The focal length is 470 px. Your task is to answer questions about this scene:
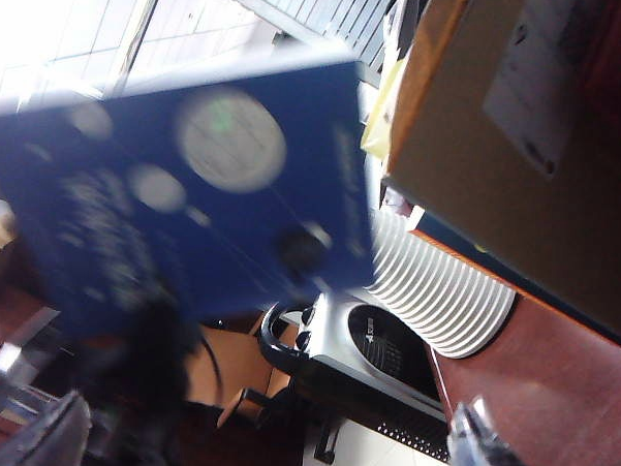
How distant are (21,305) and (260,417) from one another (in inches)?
56.19

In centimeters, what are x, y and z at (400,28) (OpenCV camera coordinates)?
(13.4, -30.5, 70.0)

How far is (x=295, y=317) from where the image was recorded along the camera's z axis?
789 millimetres

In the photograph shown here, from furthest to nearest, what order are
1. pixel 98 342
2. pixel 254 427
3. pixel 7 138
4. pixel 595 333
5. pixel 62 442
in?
pixel 254 427
pixel 595 333
pixel 98 342
pixel 7 138
pixel 62 442

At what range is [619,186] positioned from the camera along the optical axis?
0.712 feet

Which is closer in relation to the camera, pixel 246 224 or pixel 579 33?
pixel 579 33

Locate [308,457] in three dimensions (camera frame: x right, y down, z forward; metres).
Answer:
(-0.011, 1.178, 2.494)

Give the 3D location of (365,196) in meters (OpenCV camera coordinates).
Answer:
(0.035, -0.023, 0.301)

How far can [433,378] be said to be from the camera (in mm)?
700

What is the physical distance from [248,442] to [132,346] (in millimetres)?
2532

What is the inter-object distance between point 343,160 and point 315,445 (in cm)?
234.6

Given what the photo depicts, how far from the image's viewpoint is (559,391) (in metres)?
0.444

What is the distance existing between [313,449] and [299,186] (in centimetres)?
247.6

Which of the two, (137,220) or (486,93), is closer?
(486,93)

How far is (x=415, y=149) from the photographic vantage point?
157 mm

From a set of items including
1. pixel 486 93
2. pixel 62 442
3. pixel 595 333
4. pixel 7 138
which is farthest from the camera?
pixel 595 333

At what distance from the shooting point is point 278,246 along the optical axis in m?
0.315

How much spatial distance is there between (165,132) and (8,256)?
2686mm

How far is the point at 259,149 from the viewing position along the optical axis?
0.282 m

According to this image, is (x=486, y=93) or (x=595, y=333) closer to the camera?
(x=486, y=93)

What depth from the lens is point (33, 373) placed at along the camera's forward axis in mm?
336

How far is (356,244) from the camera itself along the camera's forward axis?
316mm

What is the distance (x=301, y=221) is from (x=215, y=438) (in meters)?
2.607
